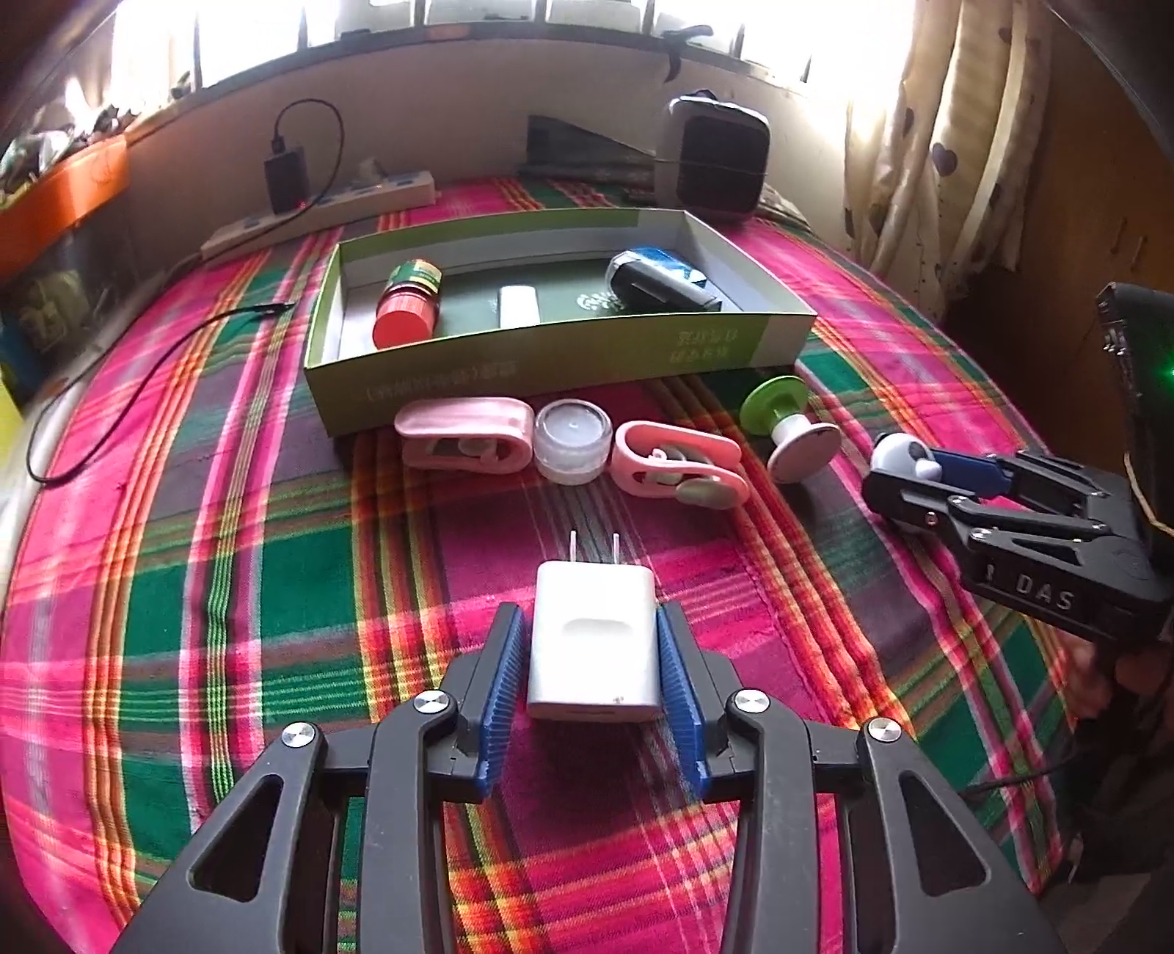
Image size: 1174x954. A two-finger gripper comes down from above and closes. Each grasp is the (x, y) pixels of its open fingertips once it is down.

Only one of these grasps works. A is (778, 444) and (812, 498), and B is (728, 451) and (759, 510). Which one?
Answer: A

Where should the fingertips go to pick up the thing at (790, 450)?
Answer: [[717, 478], [858, 465]]

